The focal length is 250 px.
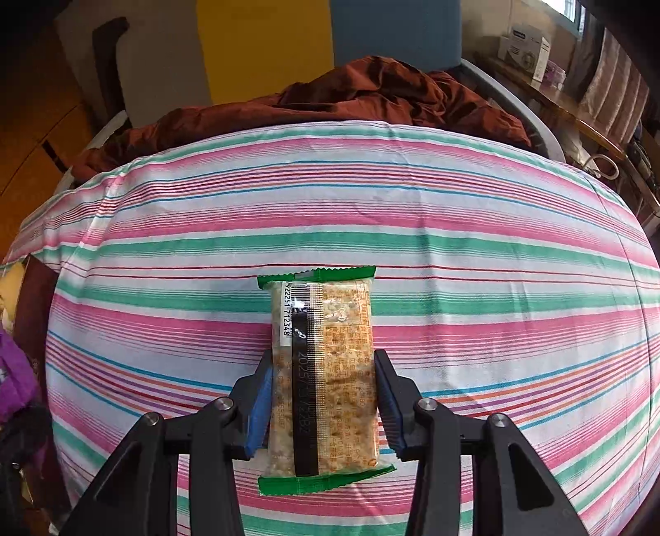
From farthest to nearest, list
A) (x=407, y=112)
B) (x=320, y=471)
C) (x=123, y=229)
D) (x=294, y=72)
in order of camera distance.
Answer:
(x=294, y=72) > (x=407, y=112) > (x=123, y=229) > (x=320, y=471)

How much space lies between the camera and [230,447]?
0.06 meters

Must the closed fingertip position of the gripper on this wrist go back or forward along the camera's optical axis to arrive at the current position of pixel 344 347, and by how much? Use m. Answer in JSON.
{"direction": "back", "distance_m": 0.020}

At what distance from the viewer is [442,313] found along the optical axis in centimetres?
13.9

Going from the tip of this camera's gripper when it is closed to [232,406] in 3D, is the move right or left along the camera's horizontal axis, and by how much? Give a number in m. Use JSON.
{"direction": "left", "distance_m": 0.032}

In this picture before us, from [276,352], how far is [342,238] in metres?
0.09

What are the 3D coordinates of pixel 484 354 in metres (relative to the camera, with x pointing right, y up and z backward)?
(0.095, -0.040, -0.126)

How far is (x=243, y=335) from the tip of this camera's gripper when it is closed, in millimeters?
50

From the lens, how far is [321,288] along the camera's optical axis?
0.396ft

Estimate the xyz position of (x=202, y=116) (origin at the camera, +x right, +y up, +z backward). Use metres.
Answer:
(-0.152, 0.214, -0.235)

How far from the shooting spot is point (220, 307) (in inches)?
5.83

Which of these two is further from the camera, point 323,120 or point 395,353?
point 323,120

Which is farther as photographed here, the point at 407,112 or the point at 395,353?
the point at 407,112

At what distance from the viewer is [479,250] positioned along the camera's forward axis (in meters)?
0.15

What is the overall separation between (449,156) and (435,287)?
0.15m

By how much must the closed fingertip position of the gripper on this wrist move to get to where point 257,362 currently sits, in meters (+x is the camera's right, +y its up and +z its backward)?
(-0.038, -0.005, -0.004)

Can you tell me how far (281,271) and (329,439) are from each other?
10.2 centimetres

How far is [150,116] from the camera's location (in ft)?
1.90

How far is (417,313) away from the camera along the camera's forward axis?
0.14m

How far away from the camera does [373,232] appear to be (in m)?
0.17

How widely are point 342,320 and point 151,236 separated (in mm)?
179

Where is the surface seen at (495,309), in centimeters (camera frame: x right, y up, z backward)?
(11.0, -1.4, -13.6)

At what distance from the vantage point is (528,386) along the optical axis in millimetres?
112

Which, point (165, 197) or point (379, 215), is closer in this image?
point (379, 215)

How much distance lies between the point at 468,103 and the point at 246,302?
0.49m

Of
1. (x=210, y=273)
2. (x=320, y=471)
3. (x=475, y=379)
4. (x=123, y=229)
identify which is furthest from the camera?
(x=123, y=229)
